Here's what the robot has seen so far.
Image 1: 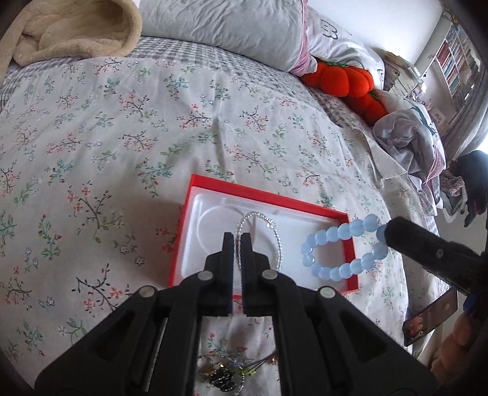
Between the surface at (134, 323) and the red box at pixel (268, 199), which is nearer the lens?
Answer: the surface at (134, 323)
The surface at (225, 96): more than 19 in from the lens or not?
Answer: no
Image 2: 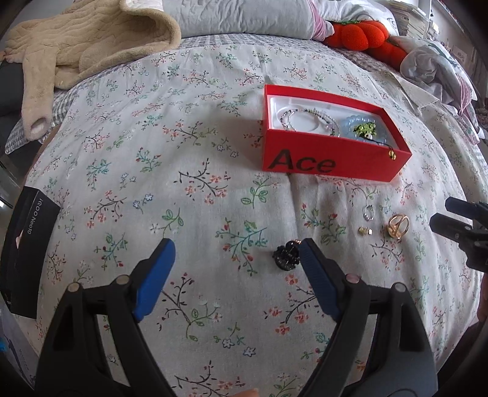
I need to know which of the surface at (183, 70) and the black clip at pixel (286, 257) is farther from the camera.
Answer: the surface at (183, 70)
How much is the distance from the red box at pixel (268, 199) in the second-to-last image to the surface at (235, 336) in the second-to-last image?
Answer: approximately 5 in
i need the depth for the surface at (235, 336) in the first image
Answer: approximately 5 in
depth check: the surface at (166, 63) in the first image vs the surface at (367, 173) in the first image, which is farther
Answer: the surface at (367, 173) in the first image
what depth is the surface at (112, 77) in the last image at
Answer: approximately 13 in
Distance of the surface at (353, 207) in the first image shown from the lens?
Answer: approximately 12 in
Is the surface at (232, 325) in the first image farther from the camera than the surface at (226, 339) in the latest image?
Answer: yes
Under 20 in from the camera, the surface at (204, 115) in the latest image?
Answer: yes
